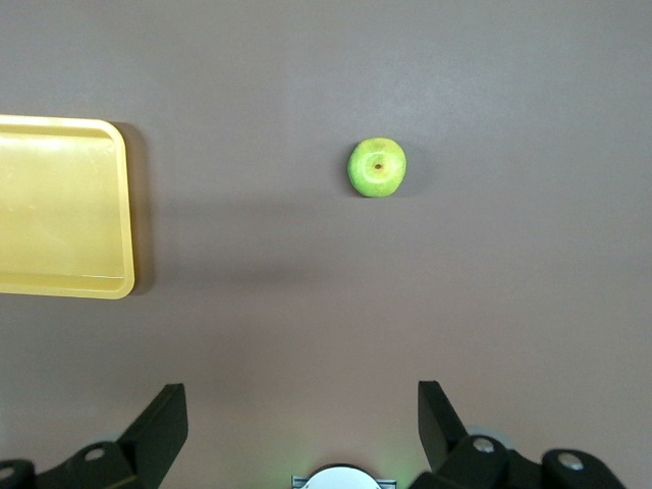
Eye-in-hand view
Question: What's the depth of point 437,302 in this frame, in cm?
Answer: The camera is 60.9 centimeters from point 437,302.

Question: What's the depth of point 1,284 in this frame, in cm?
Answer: Maybe 59.6 centimeters.

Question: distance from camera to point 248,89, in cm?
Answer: 54.1 centimeters or so.

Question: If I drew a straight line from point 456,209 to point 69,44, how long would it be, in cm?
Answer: It's about 58.7 centimeters.

